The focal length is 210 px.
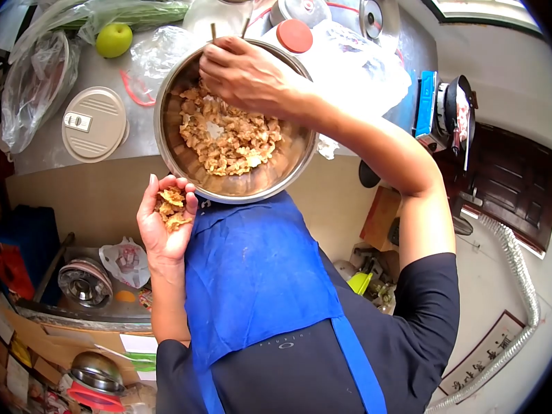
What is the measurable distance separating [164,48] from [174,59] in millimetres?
42

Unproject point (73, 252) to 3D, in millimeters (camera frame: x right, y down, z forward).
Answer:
(-1341, 314, 905)

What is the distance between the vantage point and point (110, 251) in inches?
34.40

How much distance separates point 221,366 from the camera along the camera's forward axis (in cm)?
18.8

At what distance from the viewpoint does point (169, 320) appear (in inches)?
12.88

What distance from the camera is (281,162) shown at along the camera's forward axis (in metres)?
0.54

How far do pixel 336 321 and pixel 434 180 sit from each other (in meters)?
0.25

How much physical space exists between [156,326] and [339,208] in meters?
1.81

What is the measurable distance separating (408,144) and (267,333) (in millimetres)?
312

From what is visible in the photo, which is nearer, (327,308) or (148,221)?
(327,308)

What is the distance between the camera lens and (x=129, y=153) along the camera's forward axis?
406 mm

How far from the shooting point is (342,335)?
20.3 centimetres

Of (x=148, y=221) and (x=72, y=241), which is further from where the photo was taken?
(x=72, y=241)

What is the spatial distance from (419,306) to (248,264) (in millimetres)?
243

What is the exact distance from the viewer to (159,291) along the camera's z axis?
31.8 centimetres

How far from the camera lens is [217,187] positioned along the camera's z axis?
1.605 ft

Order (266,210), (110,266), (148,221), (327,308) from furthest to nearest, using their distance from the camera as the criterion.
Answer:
(110,266) > (266,210) > (148,221) > (327,308)

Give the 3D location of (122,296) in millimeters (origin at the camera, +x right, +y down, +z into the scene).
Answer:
(-992, 598, 1033)

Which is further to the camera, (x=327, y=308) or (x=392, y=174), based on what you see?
(x=392, y=174)

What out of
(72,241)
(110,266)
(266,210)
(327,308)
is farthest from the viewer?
(72,241)

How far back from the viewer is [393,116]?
0.71 m

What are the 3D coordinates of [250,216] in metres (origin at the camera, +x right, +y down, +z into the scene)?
(-0.048, 0.018, 0.400)

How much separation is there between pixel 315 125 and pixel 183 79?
305 millimetres
